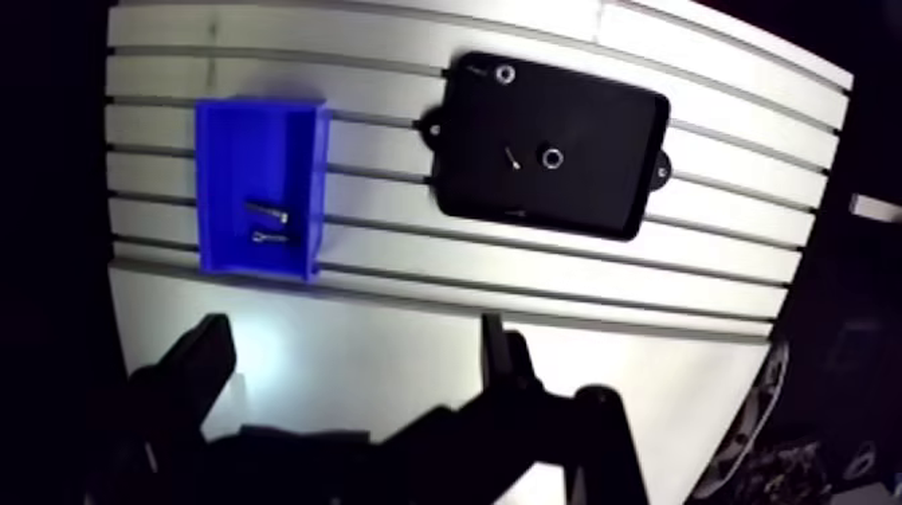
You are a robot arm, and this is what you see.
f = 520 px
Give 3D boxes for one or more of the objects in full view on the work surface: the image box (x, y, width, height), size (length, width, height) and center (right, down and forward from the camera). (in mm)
1. blue plastic bin: [196, 99, 134, 183]; [163, 107, 73]; [-160, -55, 428] mm

